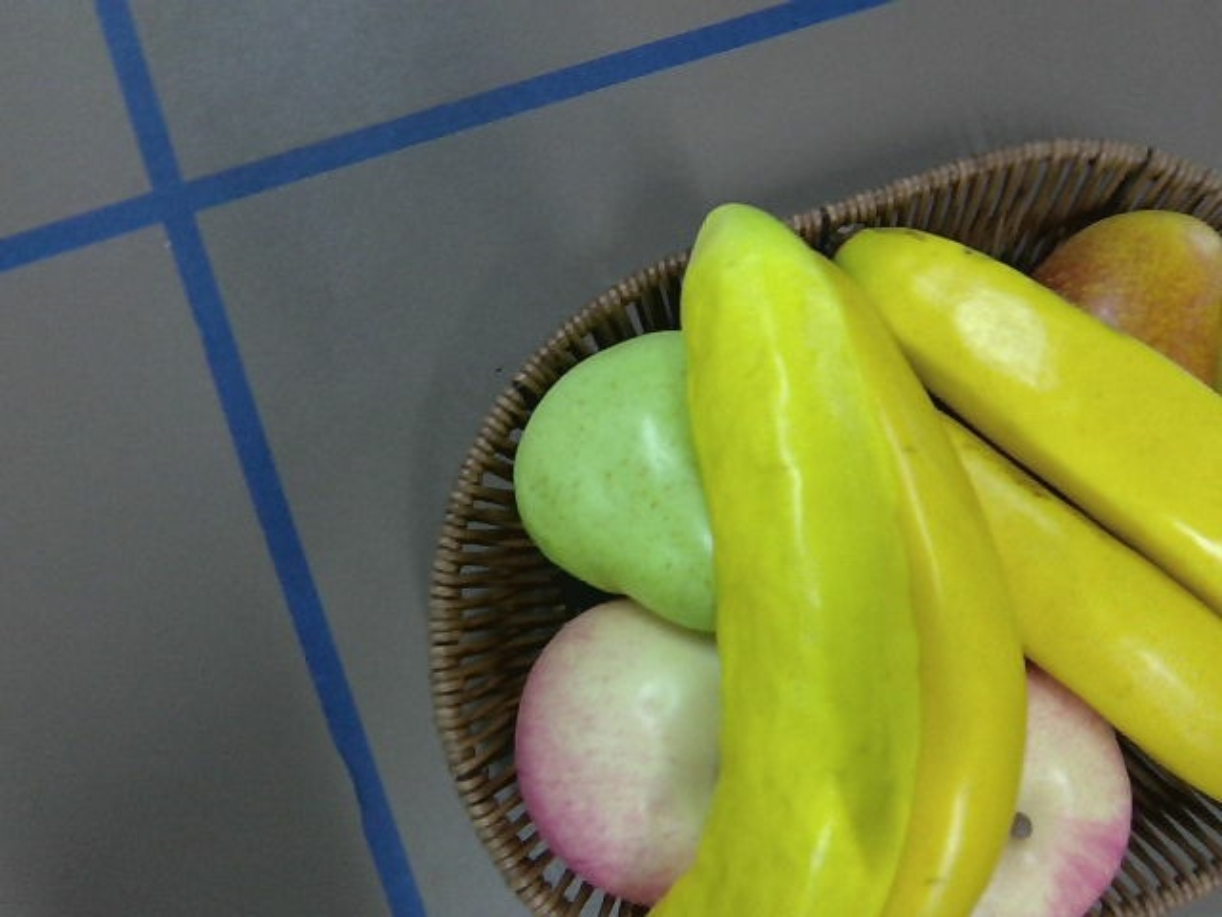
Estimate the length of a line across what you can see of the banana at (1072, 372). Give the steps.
Physical size ≈ 3.8 cm
Endpoints: (1012, 453), (1106, 327)
Size in pixels = √((1106 − 1012)² + (453 − 327)²) = 157 px
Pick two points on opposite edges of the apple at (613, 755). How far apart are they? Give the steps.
Physical size ≈ 6.6 cm
Endpoints: (579, 874), (654, 613)
Size in pixels = √((654 − 579)² + (874 − 613)²) = 272 px
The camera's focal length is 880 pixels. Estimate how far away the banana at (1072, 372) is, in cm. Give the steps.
Distance = focal length × physical size / size in pixels = 880 × 3.8 / 157 = 21.3 cm
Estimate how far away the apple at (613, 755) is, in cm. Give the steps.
Distance = focal length × physical size / size in pixels = 880 × 6.6 / 272 = 21.4 cm
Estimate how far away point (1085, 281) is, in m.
0.258
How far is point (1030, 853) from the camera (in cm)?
22.1
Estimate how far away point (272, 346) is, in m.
0.283
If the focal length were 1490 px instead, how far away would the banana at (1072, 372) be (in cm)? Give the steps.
Distance = focal length × physical size / size in pixels = 1490 × 3.8 / 157 = 36.1 cm
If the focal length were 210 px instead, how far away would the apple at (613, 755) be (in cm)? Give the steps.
Distance = focal length × physical size / size in pixels = 210 × 6.6 / 272 = 5.1 cm
